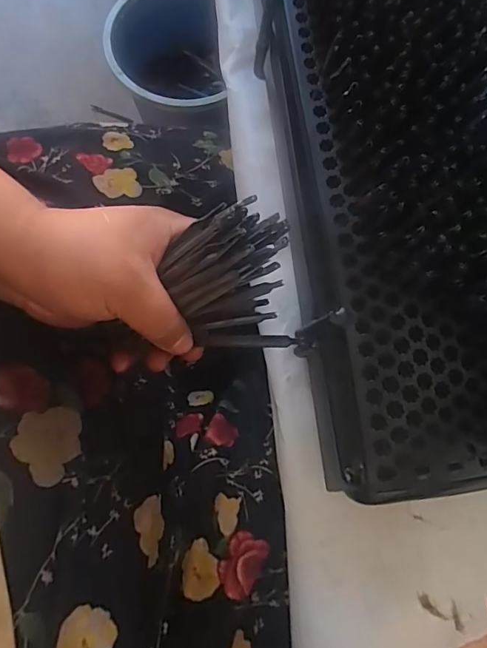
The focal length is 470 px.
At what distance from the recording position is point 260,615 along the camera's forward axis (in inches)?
13.65

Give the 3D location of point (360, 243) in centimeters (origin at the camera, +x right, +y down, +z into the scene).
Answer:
(6.4, -4.9, 25.6)

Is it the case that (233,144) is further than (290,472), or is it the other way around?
(233,144)

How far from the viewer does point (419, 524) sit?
0.323 metres

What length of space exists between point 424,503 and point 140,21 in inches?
30.23

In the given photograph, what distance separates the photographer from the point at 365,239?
0.255m

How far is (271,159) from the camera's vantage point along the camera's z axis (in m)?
0.351

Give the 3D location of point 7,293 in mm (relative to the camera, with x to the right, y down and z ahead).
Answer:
(-132, -21, 257)

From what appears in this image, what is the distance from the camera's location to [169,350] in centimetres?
26.9

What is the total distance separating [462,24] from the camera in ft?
0.802

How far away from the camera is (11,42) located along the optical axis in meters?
0.873

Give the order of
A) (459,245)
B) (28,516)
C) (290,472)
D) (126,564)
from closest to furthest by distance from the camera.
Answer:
(459,245), (28,516), (126,564), (290,472)

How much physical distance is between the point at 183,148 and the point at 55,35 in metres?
0.737

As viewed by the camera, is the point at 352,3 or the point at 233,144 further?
the point at 233,144

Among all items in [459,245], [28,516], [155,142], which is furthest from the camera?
[155,142]

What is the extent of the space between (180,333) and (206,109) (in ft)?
1.623

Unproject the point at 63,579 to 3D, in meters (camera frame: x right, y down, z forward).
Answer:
(-0.088, 0.116, 0.254)

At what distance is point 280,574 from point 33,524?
0.565ft

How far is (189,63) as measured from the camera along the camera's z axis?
2.425 feet

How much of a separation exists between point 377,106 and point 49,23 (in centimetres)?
96.6

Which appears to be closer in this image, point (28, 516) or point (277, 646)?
point (28, 516)

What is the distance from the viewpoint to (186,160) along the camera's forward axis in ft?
1.315

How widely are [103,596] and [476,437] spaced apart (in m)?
0.206
